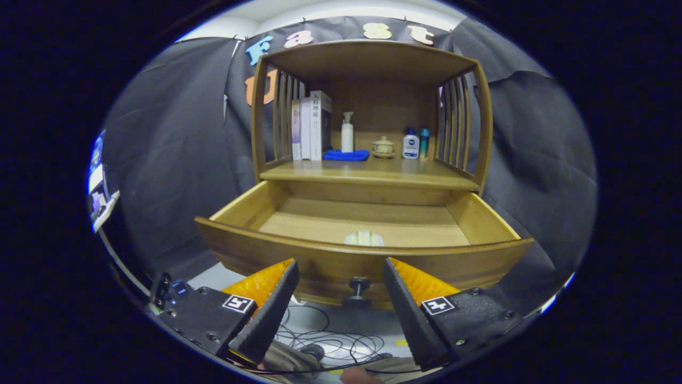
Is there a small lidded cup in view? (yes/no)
yes
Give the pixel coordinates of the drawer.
319,256
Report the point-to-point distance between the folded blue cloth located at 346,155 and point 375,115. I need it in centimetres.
~24.2 cm
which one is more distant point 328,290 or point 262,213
point 262,213
